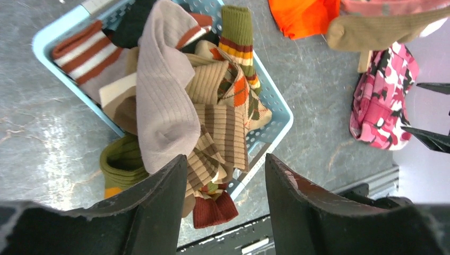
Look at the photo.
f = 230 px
<question>Someone wants to drag the pale blue basket at x=106, y=10 to the brown sock at x=358, y=34. Do they drag it right or left in the picture?</question>
<answer>right</answer>
<question>If the brown sock at x=358, y=34 stays put, does the pale blue basket at x=106, y=10 need a nudge closer to the camera or farther from the camera to meet it?</question>
<answer>farther</answer>
